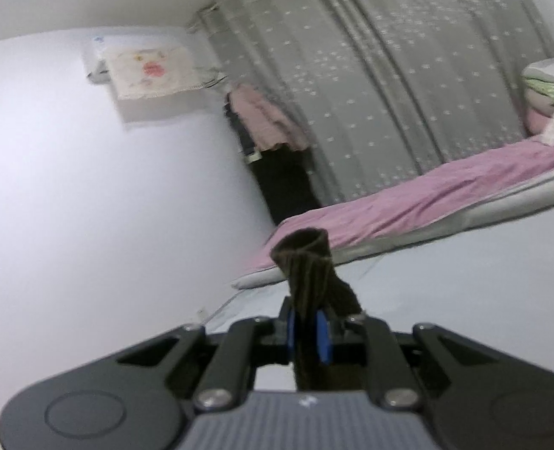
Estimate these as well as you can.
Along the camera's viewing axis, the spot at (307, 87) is 7.5 feet out.
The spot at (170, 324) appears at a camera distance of 5.8 feet.
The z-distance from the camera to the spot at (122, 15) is 6.3 feet.
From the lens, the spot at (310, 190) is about 8.3 feet away.
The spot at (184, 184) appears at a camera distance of 7.1 feet.
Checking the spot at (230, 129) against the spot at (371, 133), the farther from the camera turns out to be the spot at (230, 129).
